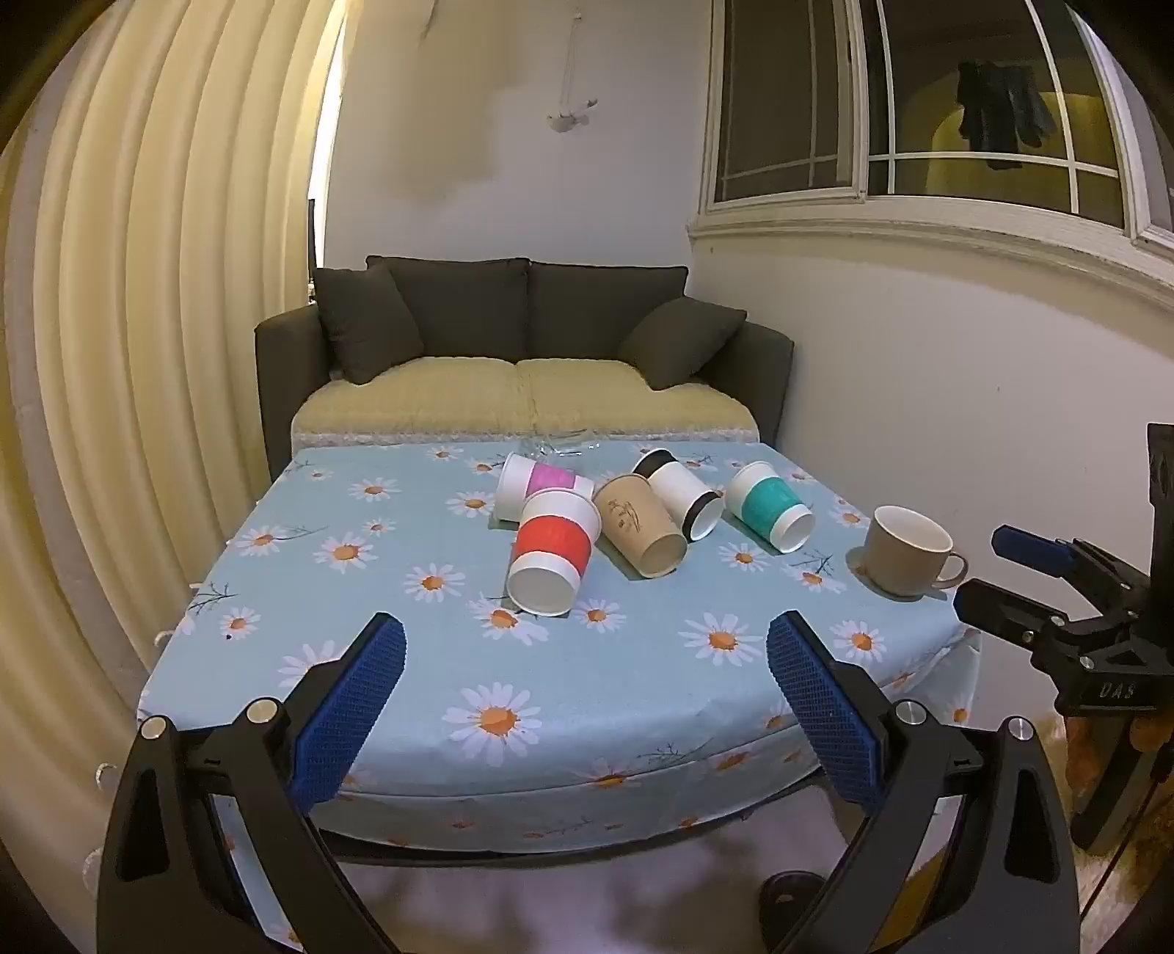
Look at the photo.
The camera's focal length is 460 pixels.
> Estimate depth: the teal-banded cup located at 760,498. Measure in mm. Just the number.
465
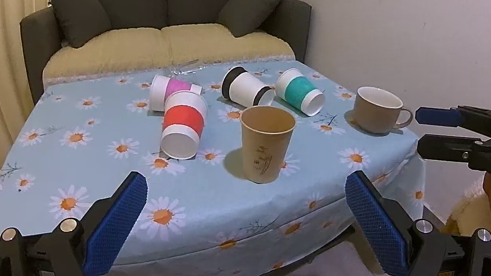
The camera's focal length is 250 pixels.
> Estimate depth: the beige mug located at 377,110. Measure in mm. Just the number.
416
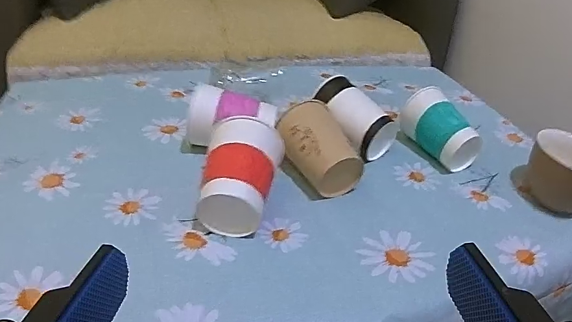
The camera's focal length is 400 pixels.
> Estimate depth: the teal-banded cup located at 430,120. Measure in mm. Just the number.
449
